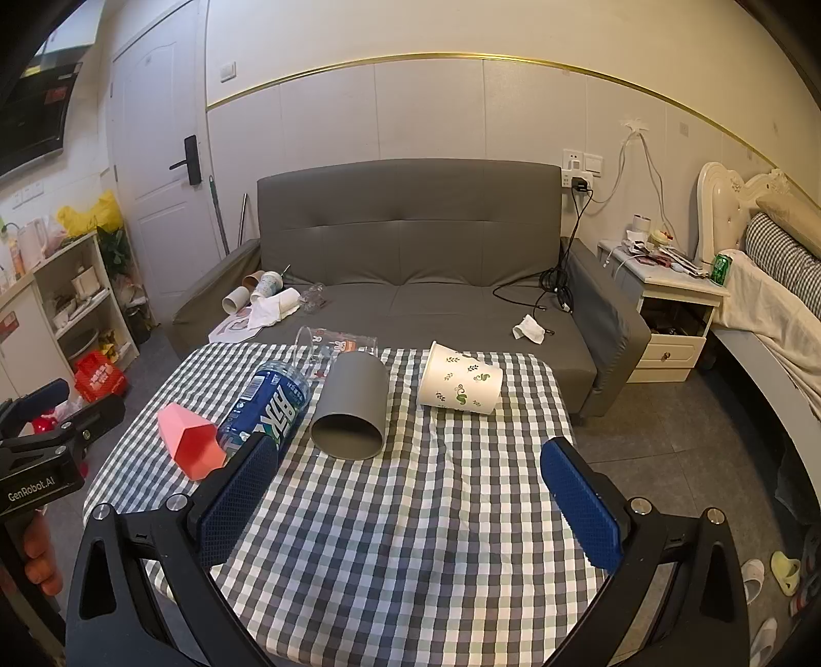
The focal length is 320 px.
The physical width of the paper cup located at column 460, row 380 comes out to 5.7 centimeters.
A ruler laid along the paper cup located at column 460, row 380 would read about 8.3 centimeters.
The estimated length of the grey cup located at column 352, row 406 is 11.4 centimeters.
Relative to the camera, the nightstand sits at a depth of 98.6 centimeters.
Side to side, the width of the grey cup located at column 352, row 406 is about 6.7 centimeters.
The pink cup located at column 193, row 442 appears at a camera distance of 25.2 centimeters.
